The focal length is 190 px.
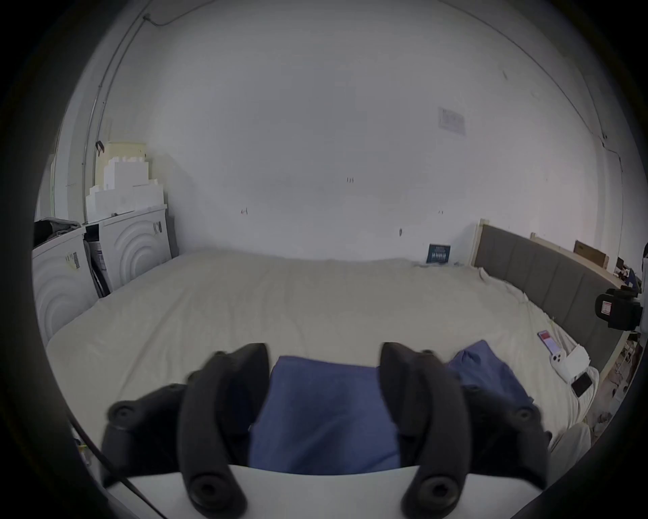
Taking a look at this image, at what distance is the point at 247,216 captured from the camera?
1.11 m

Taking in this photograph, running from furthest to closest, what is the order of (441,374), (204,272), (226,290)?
1. (204,272)
2. (226,290)
3. (441,374)

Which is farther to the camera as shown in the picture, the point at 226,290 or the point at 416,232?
the point at 416,232

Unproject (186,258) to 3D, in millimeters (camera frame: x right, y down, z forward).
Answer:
(-837, -10, 965)

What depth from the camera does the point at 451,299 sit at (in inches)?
26.22

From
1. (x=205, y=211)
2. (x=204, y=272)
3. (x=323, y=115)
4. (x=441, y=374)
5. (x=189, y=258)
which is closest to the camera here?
(x=441, y=374)

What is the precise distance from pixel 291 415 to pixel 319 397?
0.07 m

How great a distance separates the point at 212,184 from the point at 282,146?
1.721 feet

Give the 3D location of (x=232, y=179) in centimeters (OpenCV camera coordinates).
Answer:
(-57.6, -50.4, 103.9)

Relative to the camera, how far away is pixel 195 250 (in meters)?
1.13

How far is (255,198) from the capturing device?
1077 millimetres

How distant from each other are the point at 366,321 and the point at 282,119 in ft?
3.74

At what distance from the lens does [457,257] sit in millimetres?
1147

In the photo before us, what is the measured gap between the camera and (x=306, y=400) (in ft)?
1.02

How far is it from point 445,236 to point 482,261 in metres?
0.31

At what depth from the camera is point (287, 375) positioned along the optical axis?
36.6cm

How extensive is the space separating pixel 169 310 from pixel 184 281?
22.4cm

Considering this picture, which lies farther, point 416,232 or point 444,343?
point 416,232

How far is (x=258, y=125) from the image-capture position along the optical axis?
92.1cm

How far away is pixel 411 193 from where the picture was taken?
1.03 meters

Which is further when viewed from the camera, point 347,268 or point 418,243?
point 418,243

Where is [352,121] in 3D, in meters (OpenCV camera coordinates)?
(0.158, -0.798, 0.904)

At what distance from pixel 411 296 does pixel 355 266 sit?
0.38 metres
